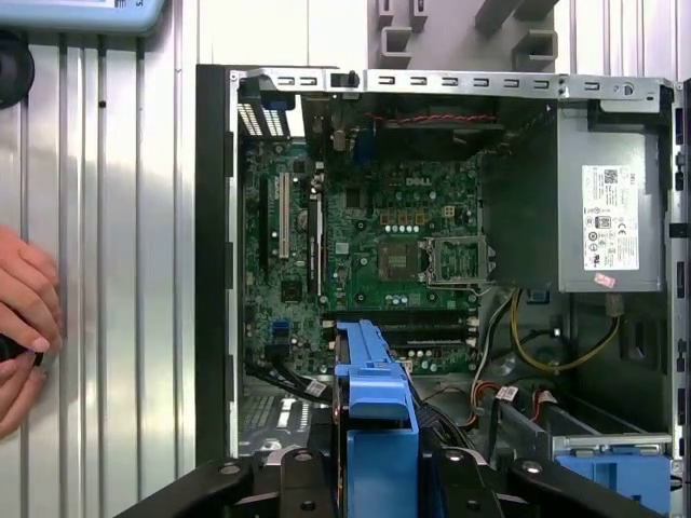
Report the depth value at the blue latch seen at (610, 475). Answer in centimeters. A rough figure will do. Spell it out.
=> thirty centimetres
farther from camera: the surface at (587, 283) or the surface at (405, 152)?
=> the surface at (405, 152)
What's the camera's distance to the surface at (550, 59), in centimeters? A rough figure will do. Spell it out.
=> forty-three centimetres
How much further from the lens than the surface at (230, 103) is the surface at (287, 186), in centimeters? A rough figure will do. Spell it out.
=> fourteen centimetres
Estimate the camera's range to the surface at (398, 412). Answer in centimeters. A rough figure will do. Spell it out.
=> thirteen centimetres
